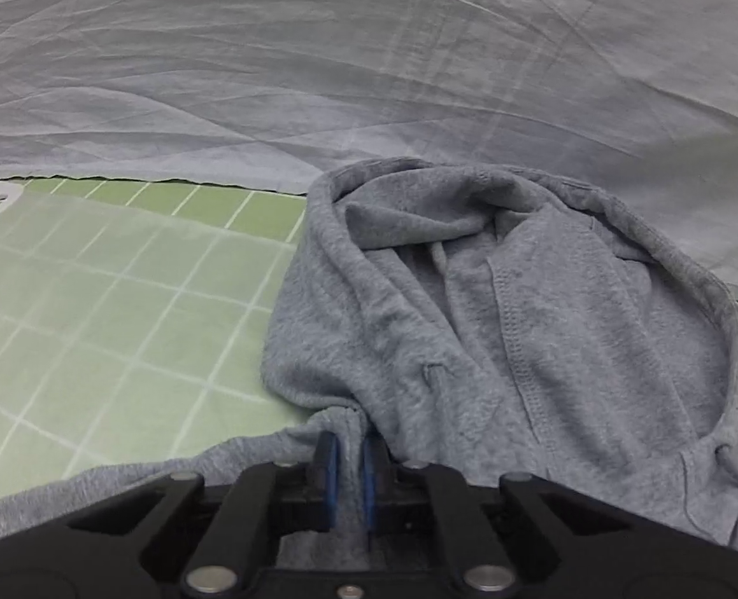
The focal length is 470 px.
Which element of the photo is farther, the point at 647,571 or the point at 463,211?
the point at 463,211

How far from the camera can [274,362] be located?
0.18 meters

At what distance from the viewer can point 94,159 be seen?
302 millimetres

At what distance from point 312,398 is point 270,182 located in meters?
0.17

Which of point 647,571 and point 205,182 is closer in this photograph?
point 647,571

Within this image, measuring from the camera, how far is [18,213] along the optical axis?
0.26 meters

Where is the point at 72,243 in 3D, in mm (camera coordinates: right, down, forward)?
(-174, -35, 240)

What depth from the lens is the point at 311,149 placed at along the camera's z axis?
30.1cm

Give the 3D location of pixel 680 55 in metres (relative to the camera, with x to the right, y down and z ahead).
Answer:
(0.182, -0.145, 0.207)

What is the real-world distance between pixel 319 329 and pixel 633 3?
250 millimetres

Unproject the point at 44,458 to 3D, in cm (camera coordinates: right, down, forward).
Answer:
(-12.9, 6.2, 15.0)

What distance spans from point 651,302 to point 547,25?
0.557 feet

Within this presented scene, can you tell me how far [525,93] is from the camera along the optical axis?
25.7 cm

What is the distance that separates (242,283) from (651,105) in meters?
0.26

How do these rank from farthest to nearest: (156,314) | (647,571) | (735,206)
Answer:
1. (735,206)
2. (156,314)
3. (647,571)

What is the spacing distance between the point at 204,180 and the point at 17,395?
0.18 m

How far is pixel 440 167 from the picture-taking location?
0.24m

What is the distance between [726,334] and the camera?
0.20 meters

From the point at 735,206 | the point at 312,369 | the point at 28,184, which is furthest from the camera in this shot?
the point at 28,184

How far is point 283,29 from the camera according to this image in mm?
261

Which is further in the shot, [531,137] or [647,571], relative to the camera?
[531,137]

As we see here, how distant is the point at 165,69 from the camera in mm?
280

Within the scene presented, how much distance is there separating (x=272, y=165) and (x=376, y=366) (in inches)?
7.56
